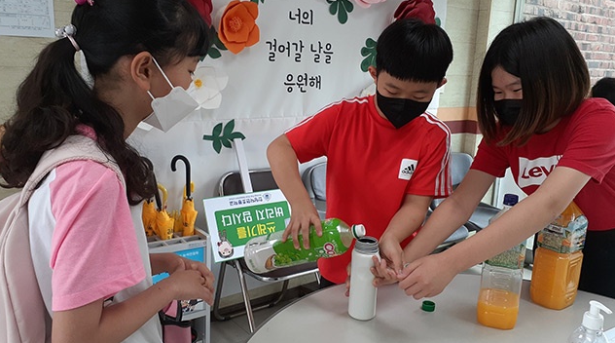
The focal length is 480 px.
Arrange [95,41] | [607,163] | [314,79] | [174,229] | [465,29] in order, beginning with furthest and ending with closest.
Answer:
[465,29], [314,79], [174,229], [607,163], [95,41]

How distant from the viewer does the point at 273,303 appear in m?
3.03

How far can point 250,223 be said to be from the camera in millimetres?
2593

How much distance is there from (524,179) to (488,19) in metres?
2.86

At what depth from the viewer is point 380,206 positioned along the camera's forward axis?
4.65ft

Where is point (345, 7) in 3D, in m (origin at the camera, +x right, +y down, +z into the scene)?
(0.24, -1.02, 2.98)

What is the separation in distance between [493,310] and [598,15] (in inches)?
138

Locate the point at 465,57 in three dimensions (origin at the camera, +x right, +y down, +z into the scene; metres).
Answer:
(1.28, -0.91, 3.86)

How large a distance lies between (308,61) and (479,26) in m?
1.75

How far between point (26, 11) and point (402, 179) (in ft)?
5.68

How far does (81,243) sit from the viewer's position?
75cm

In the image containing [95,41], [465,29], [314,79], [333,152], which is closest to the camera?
[95,41]

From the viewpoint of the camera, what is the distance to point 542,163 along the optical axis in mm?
1267

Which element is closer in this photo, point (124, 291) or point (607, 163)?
point (124, 291)

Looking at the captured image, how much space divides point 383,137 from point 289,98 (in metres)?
1.52

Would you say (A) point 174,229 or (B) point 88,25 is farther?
(A) point 174,229

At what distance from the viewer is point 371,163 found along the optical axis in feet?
4.68

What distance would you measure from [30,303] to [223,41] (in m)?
1.88

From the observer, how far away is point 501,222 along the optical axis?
1.11 meters

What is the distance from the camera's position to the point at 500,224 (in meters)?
1.10

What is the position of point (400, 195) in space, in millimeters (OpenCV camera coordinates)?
(272, 70, 1401)

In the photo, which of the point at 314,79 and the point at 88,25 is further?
the point at 314,79

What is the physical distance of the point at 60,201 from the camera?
2.49ft
